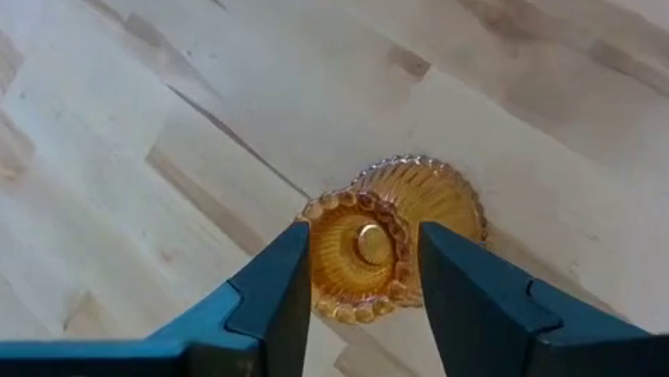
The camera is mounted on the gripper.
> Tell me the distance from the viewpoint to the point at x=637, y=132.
7.3 in
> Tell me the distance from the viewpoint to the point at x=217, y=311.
2.5 in
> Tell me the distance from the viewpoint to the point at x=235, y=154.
9.8 in
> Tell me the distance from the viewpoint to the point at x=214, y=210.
10.0 in
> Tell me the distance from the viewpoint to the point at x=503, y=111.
7.9 in
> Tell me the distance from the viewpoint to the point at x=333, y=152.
9.0 in
